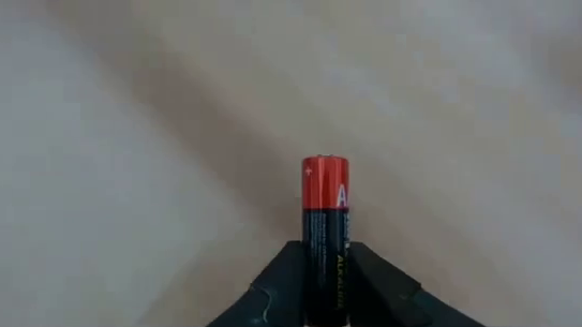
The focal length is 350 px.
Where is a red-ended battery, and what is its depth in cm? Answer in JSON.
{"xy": [325, 167], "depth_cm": 10.0}
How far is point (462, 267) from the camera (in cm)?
14.7
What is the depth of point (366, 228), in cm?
15.0
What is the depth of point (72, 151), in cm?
15.9
